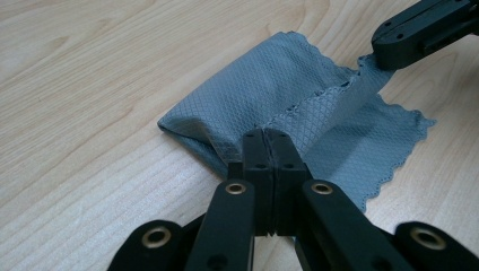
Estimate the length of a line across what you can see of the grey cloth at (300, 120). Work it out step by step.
Actual span ≈ 12.1 cm
Edges: (233, 63), (379, 186)
Span in the image = √((379 - 233)² + (186 - 63)²) = 191 px
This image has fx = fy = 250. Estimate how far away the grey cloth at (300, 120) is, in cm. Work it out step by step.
Depth = focal length · actual span / span in the image = 250 · 12.1 / 191 = 15.8 cm
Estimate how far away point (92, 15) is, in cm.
20.8
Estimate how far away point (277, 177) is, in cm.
7.8
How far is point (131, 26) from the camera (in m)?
0.20
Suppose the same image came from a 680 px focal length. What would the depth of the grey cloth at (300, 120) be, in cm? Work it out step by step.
Depth = focal length · actual span / span in the image = 680 · 12.1 / 191 = 43.1 cm
